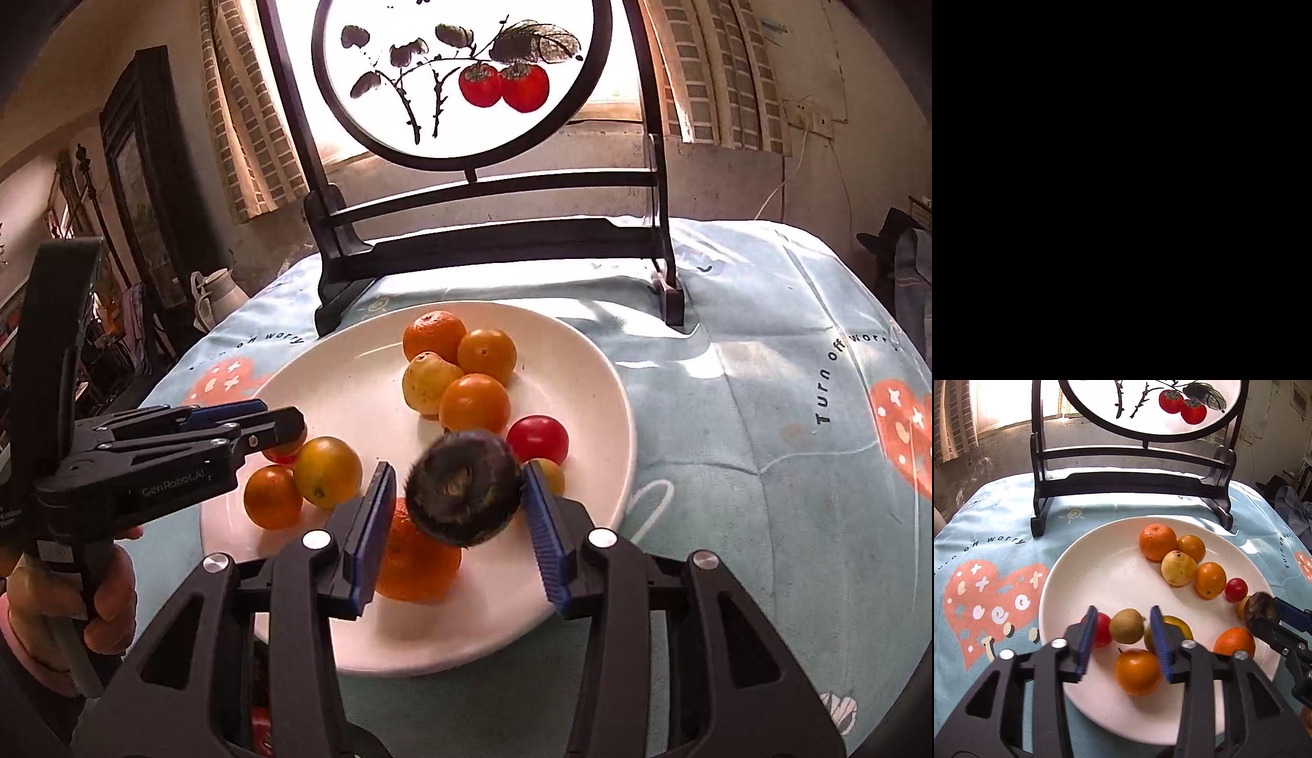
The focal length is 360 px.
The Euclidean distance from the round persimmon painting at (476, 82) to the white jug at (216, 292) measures 0.89m.
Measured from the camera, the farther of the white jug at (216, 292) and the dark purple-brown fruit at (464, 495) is the white jug.
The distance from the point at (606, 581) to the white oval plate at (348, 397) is 0.23m.
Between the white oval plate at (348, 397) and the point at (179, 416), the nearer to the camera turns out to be the point at (179, 416).
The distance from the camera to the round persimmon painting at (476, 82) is 0.23m.
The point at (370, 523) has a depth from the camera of 0.09m.
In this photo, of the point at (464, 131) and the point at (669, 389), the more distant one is the point at (464, 131).
